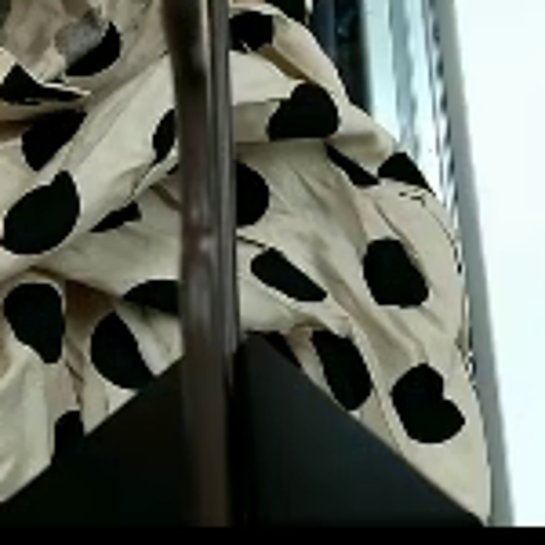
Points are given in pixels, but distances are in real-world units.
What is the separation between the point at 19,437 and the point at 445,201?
20.3 cm

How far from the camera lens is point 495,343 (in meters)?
0.345

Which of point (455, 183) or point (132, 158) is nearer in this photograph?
point (132, 158)

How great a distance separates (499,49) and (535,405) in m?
0.155

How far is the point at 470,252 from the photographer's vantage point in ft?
1.171

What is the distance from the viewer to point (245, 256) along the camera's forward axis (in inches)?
11.09

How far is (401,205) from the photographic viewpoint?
0.303m

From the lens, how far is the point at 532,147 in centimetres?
37.4

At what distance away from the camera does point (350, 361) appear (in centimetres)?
27.9

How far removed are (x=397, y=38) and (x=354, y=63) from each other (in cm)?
2.5

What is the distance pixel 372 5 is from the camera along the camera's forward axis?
0.386m

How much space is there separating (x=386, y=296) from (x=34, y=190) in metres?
0.122

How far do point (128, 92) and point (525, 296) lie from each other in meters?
0.188

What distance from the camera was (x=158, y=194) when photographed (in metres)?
0.275

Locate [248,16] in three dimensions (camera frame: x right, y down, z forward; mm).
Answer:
(-7, -80, 269)

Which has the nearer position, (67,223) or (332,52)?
(67,223)

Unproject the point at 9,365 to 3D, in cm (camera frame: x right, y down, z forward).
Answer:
(-7.5, 2.6, 24.5)

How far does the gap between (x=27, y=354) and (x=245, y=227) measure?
82 millimetres

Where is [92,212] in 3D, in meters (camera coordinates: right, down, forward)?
(-0.047, -0.016, 0.227)

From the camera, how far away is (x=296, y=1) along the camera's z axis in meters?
0.308
